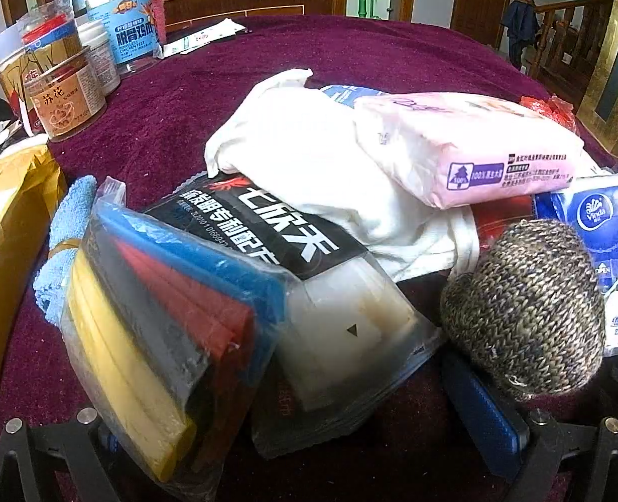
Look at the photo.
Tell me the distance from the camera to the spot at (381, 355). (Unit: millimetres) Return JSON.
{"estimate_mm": 85}

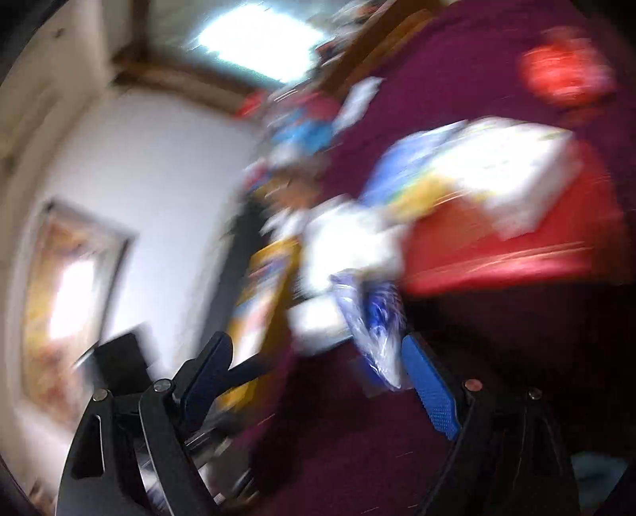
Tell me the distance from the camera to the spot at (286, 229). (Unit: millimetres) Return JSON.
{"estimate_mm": 601}

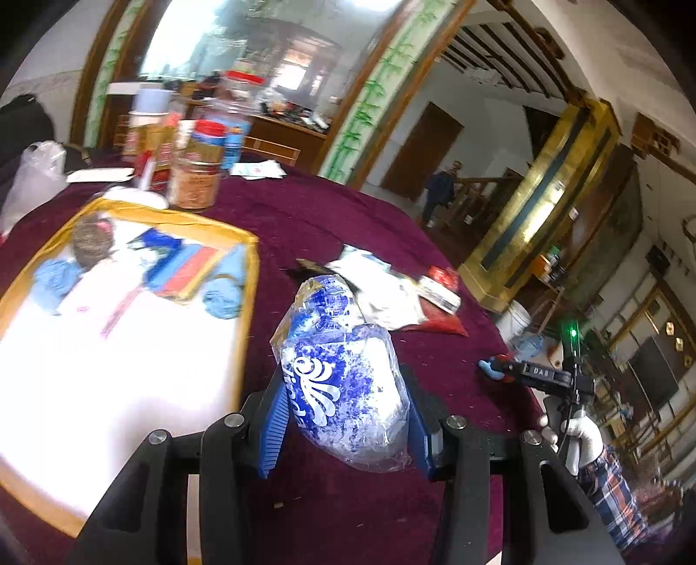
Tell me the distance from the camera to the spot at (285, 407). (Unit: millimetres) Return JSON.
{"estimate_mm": 96}

